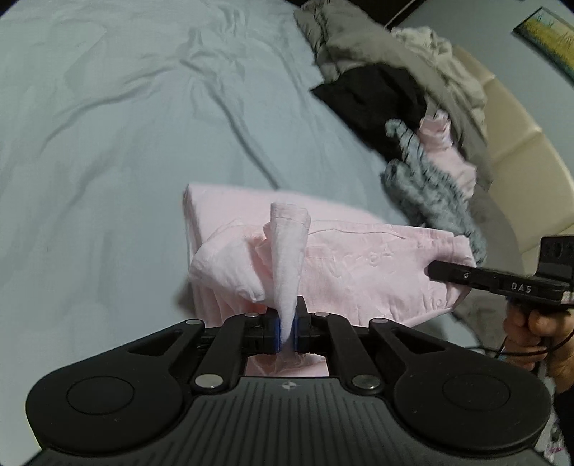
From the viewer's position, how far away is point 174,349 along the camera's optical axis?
0.070 meters

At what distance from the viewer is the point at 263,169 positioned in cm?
28.9

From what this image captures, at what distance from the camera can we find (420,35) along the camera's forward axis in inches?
29.43

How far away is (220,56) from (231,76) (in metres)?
0.064

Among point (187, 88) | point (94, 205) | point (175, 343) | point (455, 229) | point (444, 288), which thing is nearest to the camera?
point (175, 343)

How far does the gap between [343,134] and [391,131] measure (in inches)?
5.03

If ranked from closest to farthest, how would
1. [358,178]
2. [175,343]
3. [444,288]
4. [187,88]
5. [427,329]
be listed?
[175,343]
[444,288]
[187,88]
[427,329]
[358,178]

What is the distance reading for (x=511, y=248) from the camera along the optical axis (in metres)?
0.610

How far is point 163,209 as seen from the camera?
7.97 inches

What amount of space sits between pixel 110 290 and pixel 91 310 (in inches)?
0.83

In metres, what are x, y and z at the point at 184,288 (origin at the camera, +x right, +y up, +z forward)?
(-0.078, -0.036, 0.187)

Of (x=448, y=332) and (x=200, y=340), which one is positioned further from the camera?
(x=448, y=332)

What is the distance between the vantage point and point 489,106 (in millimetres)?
1022

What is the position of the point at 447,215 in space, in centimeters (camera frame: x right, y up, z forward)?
(31.0, 4.8, 45.5)

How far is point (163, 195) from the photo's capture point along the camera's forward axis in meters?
0.207

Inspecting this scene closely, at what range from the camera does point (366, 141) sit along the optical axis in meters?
0.496

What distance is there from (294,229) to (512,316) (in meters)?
0.253

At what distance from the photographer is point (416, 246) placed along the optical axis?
0.225 m

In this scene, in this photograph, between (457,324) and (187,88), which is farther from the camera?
(457,324)

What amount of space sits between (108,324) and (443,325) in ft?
1.509

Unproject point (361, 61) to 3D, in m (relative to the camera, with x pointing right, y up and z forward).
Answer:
(0.178, 0.437, 0.530)

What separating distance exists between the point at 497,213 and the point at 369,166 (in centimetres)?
62.1

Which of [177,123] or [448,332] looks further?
[448,332]
